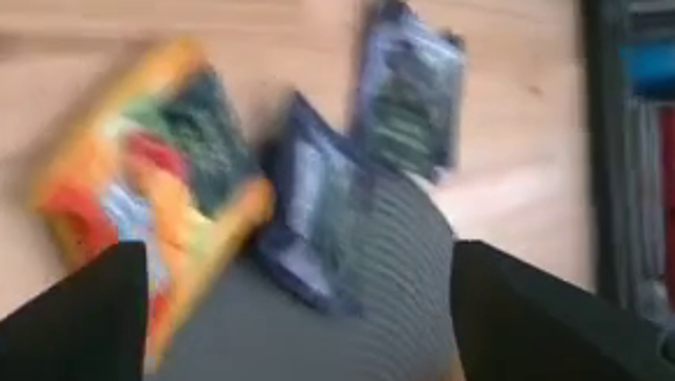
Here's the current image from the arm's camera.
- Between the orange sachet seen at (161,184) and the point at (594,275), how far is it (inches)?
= 20.6
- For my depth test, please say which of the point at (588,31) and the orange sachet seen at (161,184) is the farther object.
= point at (588,31)
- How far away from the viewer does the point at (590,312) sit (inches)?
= 3.4
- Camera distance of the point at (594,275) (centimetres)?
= 65.7
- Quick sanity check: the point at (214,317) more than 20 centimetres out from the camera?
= Yes
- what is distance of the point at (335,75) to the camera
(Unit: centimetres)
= 30.4
